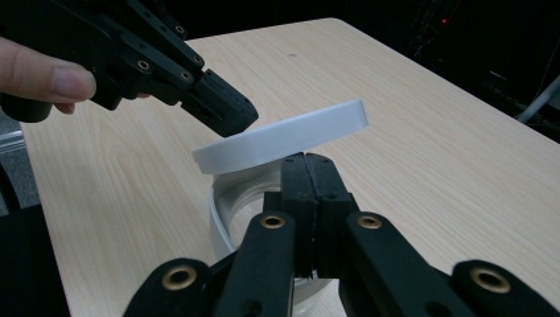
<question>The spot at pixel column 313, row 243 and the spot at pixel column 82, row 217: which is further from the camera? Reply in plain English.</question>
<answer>Looks like the spot at pixel column 82, row 217.</answer>
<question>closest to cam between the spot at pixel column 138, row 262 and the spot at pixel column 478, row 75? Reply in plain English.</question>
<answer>It looks like the spot at pixel column 138, row 262 is nearer.</answer>
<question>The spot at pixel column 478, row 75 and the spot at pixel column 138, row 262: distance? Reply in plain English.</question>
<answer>I get 2.014 m.</answer>
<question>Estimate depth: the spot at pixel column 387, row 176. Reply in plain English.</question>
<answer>Somewhere near 0.324 m.</answer>
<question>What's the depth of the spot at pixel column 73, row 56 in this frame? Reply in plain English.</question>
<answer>It's 0.124 m away.</answer>
